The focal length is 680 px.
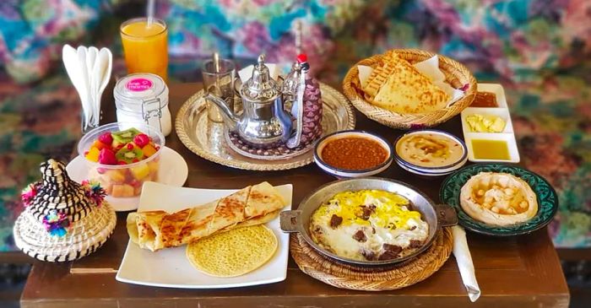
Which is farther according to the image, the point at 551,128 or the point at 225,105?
the point at 551,128

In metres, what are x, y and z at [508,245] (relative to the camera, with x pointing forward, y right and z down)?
(1.39, 0.44, 0.19)

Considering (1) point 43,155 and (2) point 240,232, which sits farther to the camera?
(1) point 43,155

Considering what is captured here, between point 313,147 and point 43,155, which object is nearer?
point 313,147

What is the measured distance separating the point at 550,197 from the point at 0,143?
172 cm

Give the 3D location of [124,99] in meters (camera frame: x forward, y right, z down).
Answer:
(1.65, -0.41, -0.13)

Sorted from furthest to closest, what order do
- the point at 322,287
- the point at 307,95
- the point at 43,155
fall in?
the point at 43,155 → the point at 307,95 → the point at 322,287

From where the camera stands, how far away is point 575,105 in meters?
2.40

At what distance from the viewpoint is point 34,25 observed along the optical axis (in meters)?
2.40

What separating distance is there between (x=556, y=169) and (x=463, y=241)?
3.33 feet

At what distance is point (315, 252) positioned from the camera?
4.36 ft

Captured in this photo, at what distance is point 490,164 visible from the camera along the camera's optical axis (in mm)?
1588

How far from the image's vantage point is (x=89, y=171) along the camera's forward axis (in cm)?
155

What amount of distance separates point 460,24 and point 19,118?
1.57 m

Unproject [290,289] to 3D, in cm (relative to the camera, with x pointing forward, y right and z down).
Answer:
(129, -1, 26)

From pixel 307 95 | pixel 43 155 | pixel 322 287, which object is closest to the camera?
pixel 322 287

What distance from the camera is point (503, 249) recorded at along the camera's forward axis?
4.55 feet

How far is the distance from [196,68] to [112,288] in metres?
1.31

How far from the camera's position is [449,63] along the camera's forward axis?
6.34 feet

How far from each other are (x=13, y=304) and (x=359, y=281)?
146 centimetres

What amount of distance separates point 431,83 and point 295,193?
545 millimetres

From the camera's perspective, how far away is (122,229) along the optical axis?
1.45 meters

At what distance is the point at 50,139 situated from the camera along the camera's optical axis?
7.58 ft
